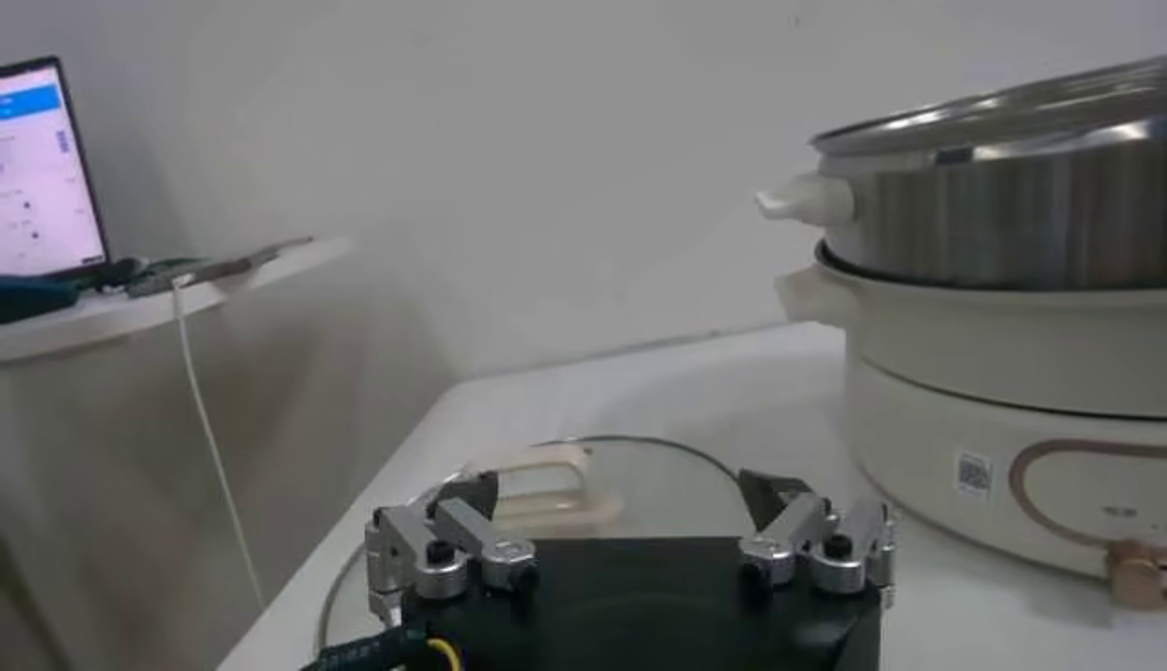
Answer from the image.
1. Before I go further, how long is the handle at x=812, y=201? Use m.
0.054
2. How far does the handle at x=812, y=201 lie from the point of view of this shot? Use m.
0.327
